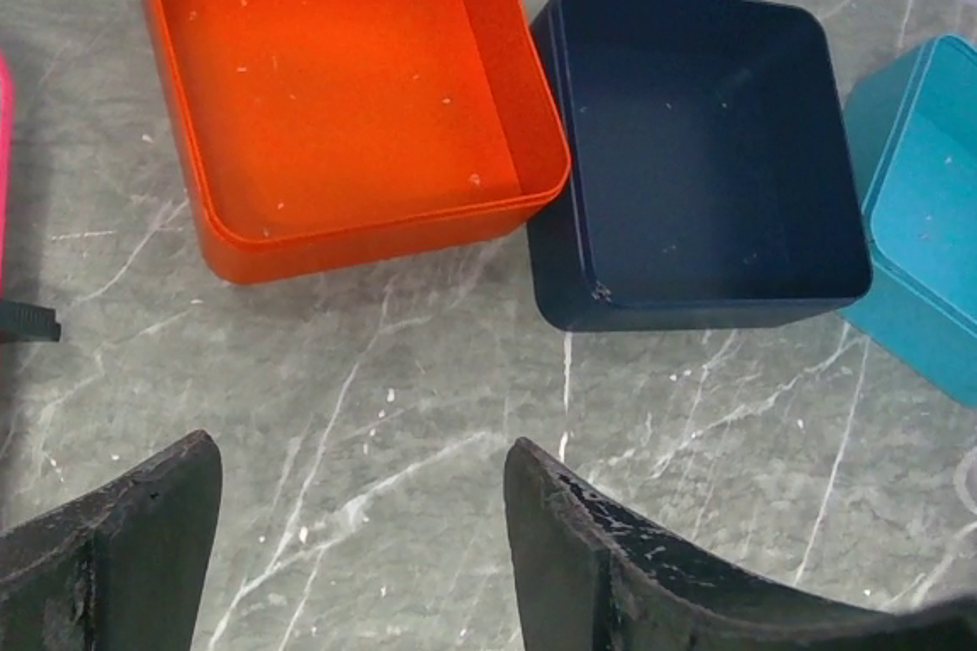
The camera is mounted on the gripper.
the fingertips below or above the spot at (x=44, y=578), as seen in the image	above
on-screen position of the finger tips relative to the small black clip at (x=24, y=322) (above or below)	below
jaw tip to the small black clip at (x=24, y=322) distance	0.22 meters
